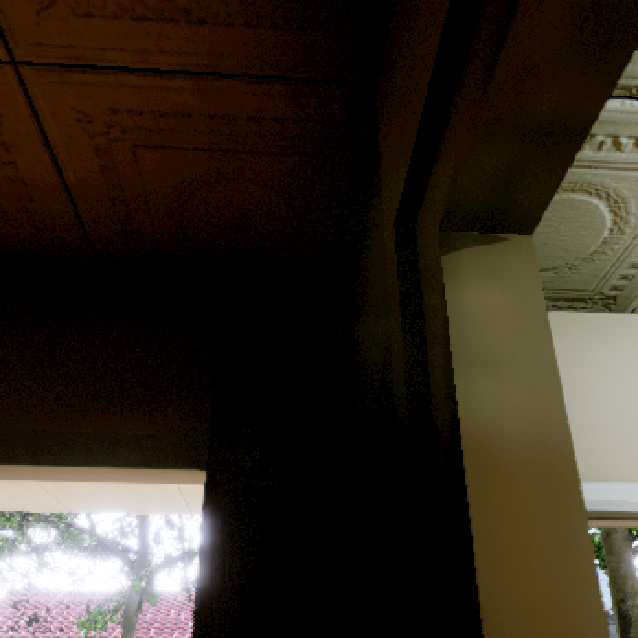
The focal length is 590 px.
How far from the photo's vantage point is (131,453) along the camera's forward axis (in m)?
1.88

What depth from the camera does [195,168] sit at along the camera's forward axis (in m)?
1.76

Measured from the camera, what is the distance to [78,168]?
1760mm

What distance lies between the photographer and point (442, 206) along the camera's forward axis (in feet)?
3.08

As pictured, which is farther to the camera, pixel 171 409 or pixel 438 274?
pixel 171 409

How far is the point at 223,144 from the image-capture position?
1694mm

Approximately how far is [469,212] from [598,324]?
164 centimetres

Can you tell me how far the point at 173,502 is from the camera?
4.48m

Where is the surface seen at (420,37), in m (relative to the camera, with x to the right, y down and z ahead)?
(0.16, -0.44, 1.04)

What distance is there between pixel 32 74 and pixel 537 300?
1318 mm

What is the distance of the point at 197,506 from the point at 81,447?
9.55 ft

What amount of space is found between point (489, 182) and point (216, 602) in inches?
28.7

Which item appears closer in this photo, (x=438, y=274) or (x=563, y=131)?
(x=563, y=131)

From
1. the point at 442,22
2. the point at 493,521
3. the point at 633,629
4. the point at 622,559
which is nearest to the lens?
the point at 493,521

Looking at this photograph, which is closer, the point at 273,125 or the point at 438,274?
the point at 438,274

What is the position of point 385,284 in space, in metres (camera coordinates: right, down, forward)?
(0.17, -0.07, 1.50)

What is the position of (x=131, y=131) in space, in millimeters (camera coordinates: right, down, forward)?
(-496, -477, 1661)

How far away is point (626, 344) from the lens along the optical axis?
226 cm

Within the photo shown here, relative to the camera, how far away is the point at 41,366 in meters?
2.05

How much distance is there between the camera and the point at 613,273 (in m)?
2.14

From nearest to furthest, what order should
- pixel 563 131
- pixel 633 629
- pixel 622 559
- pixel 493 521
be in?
pixel 493 521 → pixel 563 131 → pixel 633 629 → pixel 622 559

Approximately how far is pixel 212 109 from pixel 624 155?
1124 millimetres

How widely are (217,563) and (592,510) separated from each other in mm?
1502
